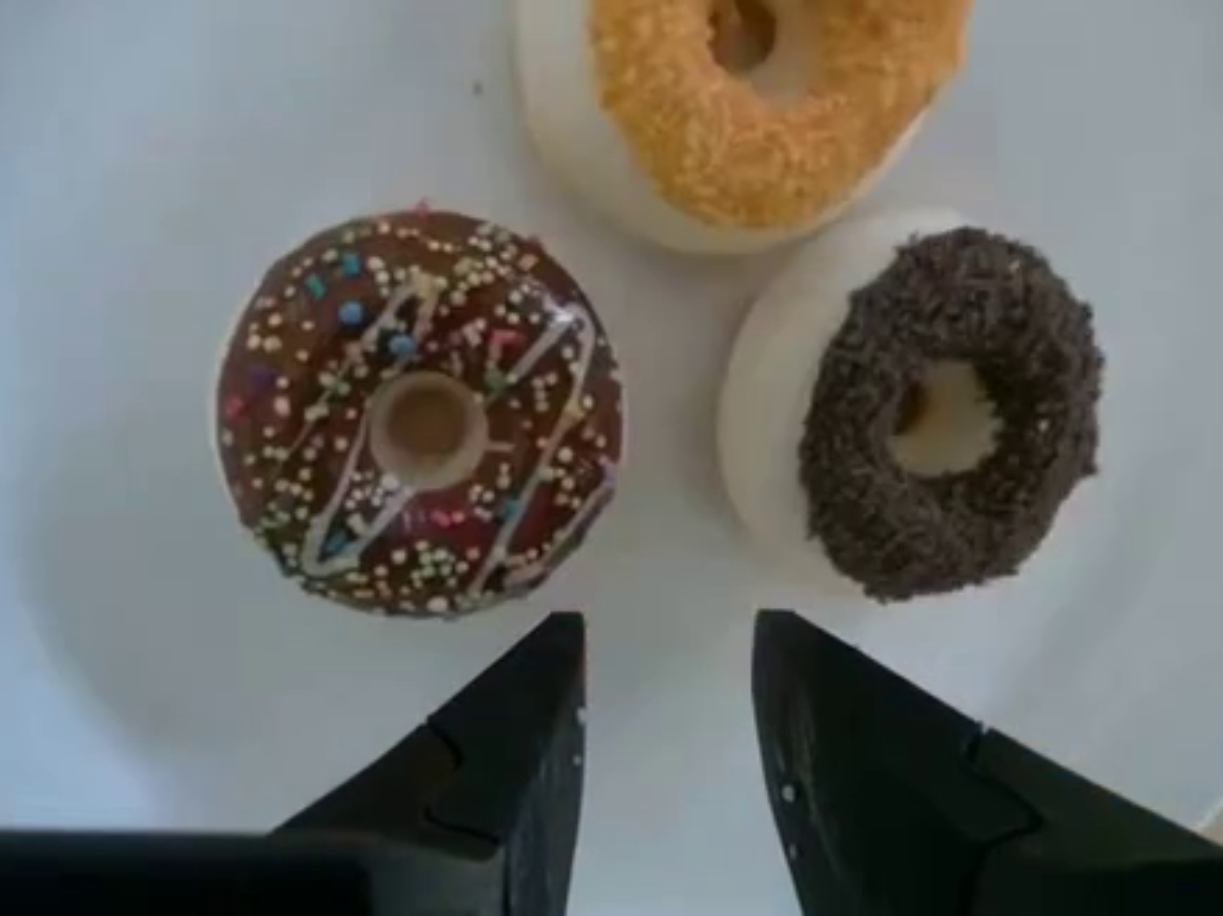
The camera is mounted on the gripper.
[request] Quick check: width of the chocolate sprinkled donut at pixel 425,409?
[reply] 3.8cm.
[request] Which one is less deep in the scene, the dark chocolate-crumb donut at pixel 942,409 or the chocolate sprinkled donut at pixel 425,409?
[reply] The chocolate sprinkled donut.
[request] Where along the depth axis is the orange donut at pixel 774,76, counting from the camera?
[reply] 9.2cm.
